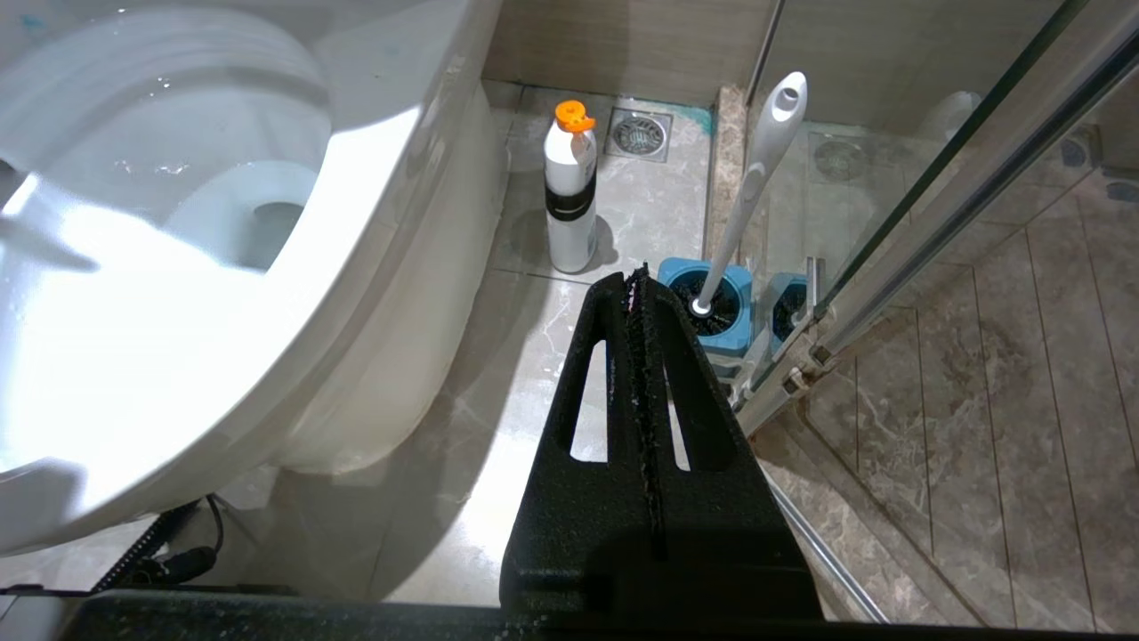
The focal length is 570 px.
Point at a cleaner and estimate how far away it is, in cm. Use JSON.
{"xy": [571, 143], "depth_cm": 58.3}
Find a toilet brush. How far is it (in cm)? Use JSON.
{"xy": [709, 286], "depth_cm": 54.8}
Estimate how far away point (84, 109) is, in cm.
47.0
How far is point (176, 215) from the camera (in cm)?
53.5
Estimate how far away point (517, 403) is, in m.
0.724
